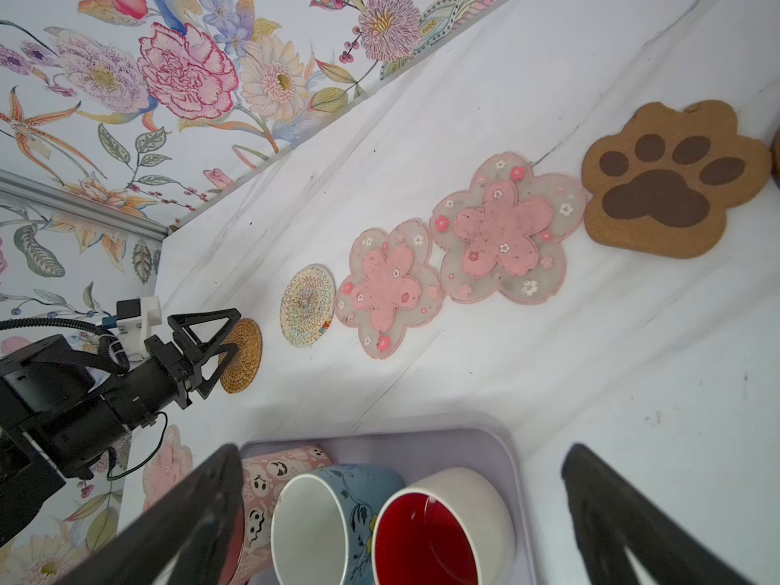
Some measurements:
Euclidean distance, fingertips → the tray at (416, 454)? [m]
0.248 metres from the fingertips.

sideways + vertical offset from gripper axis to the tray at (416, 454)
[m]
The sideways and vertical offset from the gripper's axis to the tray at (416, 454) is 0.020 metres to the right and 0.198 metres down.

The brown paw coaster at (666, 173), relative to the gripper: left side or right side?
For the brown paw coaster at (666, 173), it's right.

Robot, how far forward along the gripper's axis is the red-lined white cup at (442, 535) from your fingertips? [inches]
About 3.7 inches.

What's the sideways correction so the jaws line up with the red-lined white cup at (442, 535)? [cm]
It comes to 3.9 centimetres to the right.

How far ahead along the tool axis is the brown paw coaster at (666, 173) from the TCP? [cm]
20.3 centimetres.

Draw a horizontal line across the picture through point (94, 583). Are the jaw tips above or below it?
The jaw tips appear above point (94, 583) in the picture.

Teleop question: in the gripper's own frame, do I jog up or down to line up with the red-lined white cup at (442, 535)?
Shift down.

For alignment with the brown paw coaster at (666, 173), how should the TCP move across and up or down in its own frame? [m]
Move the gripper 0.216 metres to the right and 0.039 metres up.

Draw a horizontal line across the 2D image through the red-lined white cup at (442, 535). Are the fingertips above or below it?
The fingertips appear above the red-lined white cup at (442, 535) in the 2D image.

